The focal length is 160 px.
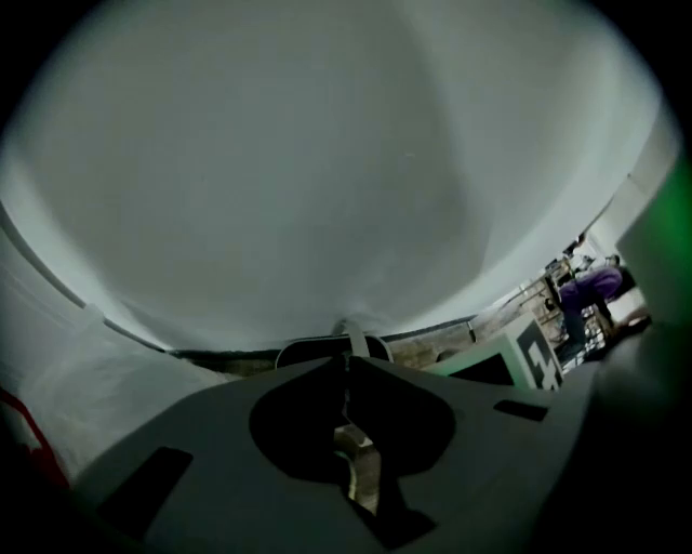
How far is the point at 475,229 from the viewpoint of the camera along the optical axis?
155mm

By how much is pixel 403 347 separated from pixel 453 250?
564 mm

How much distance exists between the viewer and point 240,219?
0.103 m

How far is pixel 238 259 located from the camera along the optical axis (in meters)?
0.131

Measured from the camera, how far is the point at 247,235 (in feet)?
0.377

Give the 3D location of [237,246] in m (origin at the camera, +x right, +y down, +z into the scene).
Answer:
(-0.090, -0.026, 0.120)

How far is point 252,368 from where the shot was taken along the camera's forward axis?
0.407 metres

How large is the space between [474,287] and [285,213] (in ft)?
1.189

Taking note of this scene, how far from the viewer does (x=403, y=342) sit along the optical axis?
2.085 feet

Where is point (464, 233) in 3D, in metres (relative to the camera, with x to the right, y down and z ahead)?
(0.133, -0.050, 0.156)

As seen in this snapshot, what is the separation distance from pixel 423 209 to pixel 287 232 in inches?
4.50

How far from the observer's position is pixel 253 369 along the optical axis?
0.407 m

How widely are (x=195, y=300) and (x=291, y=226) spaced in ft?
0.555

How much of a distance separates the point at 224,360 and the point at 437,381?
21.34 inches

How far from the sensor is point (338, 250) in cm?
14.7

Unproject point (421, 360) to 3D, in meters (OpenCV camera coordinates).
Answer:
(0.325, 0.361, 0.624)

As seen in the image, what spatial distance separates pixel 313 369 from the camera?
8.5 centimetres

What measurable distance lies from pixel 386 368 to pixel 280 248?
0.120 meters
